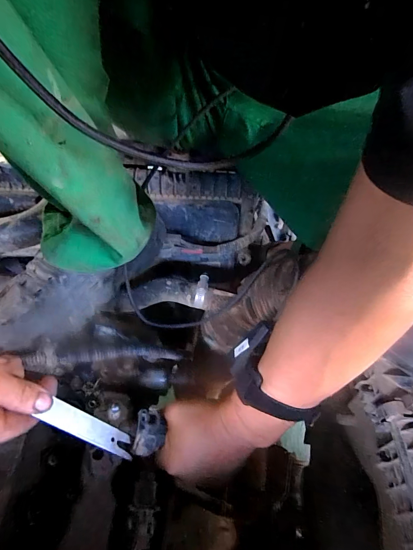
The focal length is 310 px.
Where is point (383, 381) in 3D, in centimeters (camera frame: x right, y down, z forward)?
(17.4, 10.6, 30.7)

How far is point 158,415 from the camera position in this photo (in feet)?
1.093

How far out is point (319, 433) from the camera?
44.6cm

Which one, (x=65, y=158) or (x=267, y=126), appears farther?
(x=267, y=126)

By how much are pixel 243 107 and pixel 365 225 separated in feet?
0.667

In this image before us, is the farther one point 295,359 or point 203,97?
point 203,97

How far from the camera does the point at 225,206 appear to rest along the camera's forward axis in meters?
0.485

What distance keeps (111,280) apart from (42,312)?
9.4 cm

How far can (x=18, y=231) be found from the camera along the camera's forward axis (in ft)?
1.261

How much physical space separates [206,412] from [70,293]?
0.672ft

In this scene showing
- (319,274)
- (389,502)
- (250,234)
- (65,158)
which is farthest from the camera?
(250,234)

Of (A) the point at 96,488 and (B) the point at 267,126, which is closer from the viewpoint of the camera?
(A) the point at 96,488

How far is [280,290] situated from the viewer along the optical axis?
35.0cm

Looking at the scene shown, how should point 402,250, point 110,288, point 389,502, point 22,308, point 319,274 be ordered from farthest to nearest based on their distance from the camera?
point 110,288 → point 22,308 → point 389,502 → point 319,274 → point 402,250

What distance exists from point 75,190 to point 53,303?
0.187 metres

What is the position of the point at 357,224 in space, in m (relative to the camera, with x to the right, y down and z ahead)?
(0.091, -0.030, 0.196)

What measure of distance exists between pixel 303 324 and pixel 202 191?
31.2cm

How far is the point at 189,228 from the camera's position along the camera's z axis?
1.650ft

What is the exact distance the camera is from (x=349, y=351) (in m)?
0.217

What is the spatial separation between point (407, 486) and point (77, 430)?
29.5cm

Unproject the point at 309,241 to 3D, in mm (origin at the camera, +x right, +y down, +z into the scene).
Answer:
(109, -34, 340)

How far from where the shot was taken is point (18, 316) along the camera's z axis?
0.331 meters

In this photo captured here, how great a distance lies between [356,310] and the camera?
19.8 cm
